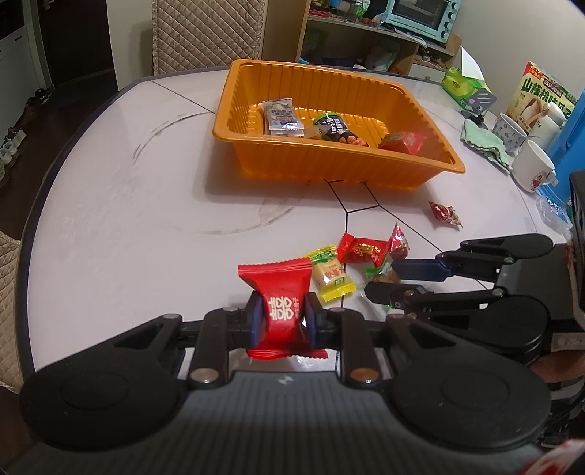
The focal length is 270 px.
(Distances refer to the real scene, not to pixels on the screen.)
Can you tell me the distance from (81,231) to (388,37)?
145.5 centimetres

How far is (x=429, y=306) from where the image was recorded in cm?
14.7

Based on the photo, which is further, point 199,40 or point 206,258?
point 199,40

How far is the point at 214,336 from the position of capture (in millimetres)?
80

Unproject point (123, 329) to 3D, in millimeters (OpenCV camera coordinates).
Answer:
(-129, 78, 179)

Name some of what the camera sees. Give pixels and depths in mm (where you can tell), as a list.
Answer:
- blue box (574,135)
- red snack packet (280,292): 150 mm
- snack box (541,99)
- green cloth (483,141): 424 mm
- white round table (110,219): 234 mm

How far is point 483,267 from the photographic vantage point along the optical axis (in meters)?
0.161

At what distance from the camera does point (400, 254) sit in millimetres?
228

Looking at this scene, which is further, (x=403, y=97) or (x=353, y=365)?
(x=403, y=97)

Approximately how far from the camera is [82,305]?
0.594ft

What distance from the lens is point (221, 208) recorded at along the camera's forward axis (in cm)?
26.2

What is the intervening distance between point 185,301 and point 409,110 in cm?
38.2

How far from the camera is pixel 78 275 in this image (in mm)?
195

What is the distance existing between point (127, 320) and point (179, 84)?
1.321 feet

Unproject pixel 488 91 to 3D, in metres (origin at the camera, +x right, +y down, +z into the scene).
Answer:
(0.514, -0.353, 0.478)

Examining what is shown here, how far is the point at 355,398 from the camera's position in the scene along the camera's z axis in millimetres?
52

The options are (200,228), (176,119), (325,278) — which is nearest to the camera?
(325,278)

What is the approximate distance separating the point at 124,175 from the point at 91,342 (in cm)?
18.8
